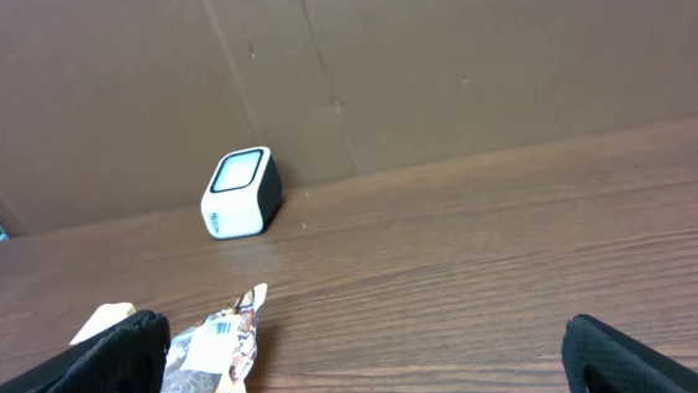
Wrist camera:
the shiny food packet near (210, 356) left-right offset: Left by 13.6 cm
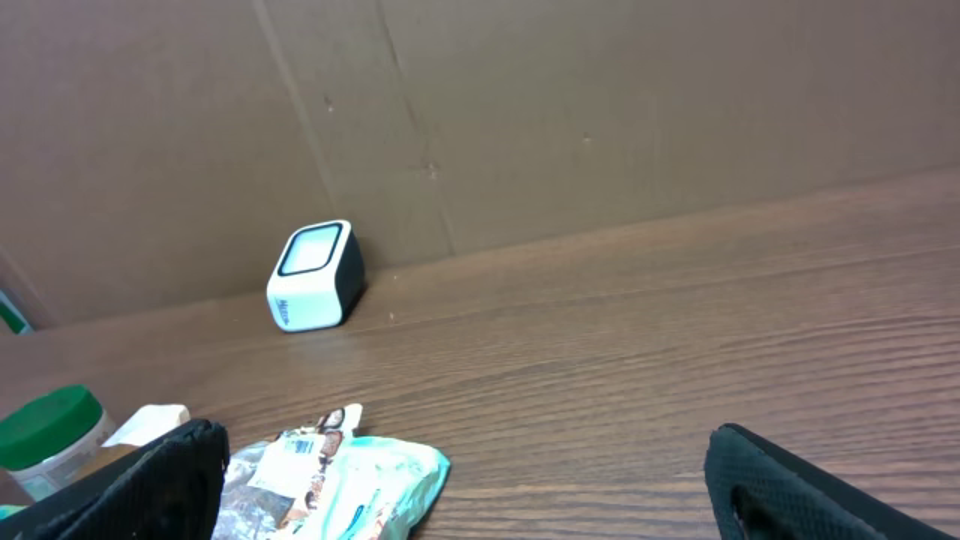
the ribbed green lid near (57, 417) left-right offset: Left by 31.5 cm
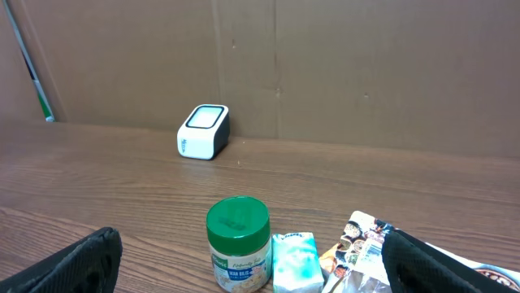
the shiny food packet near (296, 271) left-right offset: Right by 4.0 cm
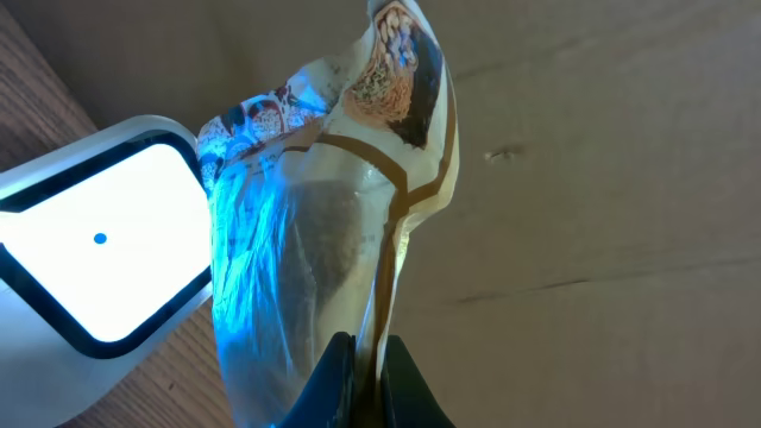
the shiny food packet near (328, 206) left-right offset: Left by 1.4 cm
